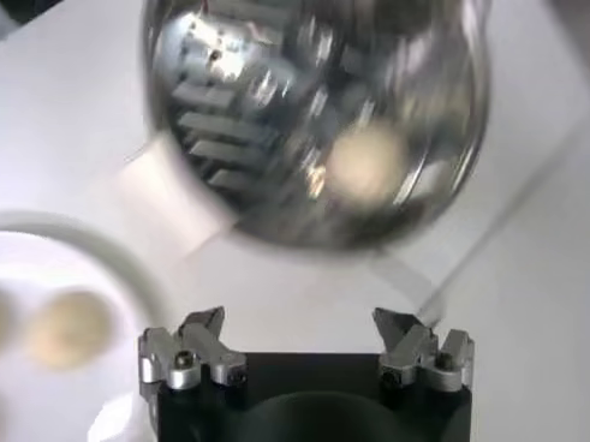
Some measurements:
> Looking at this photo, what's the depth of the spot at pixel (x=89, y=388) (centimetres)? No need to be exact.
41
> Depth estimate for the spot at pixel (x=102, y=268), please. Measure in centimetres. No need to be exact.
42
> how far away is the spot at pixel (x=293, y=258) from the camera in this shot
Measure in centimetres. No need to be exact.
48
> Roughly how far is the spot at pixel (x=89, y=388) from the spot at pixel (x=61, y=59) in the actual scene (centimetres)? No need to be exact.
36
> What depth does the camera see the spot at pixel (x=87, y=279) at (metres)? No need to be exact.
0.41
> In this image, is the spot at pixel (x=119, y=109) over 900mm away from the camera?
no
